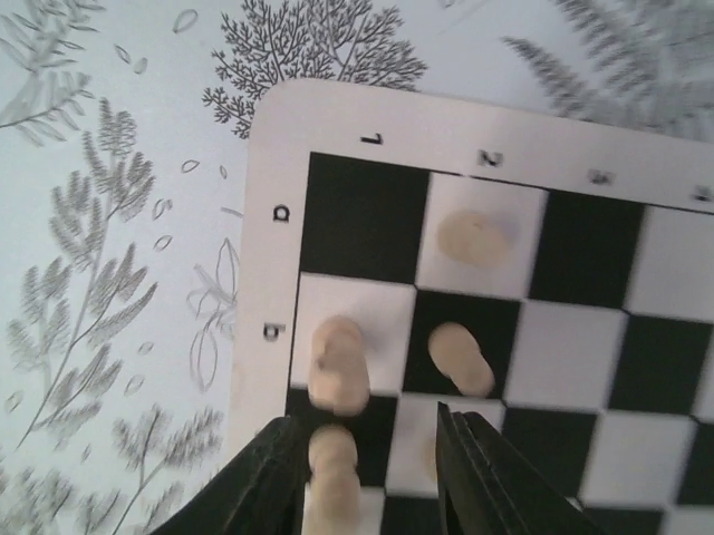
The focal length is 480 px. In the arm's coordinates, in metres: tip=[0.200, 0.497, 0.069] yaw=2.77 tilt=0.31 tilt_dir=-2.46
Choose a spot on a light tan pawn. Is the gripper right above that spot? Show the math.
Light tan pawn: at (459, 361)
Where the gripper would land: (356, 353)
Offset right in the image ≈ 0.031 m
Offset up in the image ≈ -0.003 m
Image right, in the arm's axes = (cos(yaw), sin(yaw)) = (cos(2.77), sin(2.77)) = (-0.932, 0.363)
Image up, in the arm's axes = (-sin(yaw), cos(yaw)) = (-0.363, -0.932)
Move = offset right × image right + offset up × image up = 0.031 × (-0.932, 0.363) + (-0.003) × (-0.363, -0.932) = (-0.028, 0.014) m
Goal = tip + move = (0.200, 0.497) + (-0.028, 0.014) = (0.172, 0.511) m
Length of the move = √((-0.028)² + 0.014²) = 0.031 m
Lined up (within 0.02 m)? 0.031 ≥ 0.02, so no
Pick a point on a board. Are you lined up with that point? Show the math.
Board: at (653, 317)
Where the gripper would land: (356, 353)
Offset right in the image ≈ 0.104 m
Offset up in the image ≈ 0.004 m
Image right, in the arm's axes = (cos(yaw), sin(yaw)) = (cos(2.77), sin(2.77)) = (-0.932, 0.363)
Image up, in the arm's axes = (-sin(yaw), cos(yaw)) = (-0.363, -0.932)
Move = offset right × image right + offset up × image up = 0.104 × (-0.932, 0.363) + 0.004 × (-0.363, -0.932) = (-0.098, 0.034) m
Goal = tip + move = (0.200, 0.497) + (-0.098, 0.034) = (0.102, 0.531) m
Length of the move = √((-0.098)² + 0.034²) = 0.104 m
Lined up (within 0.02 m)? 0.104 ≥ 0.02, so no
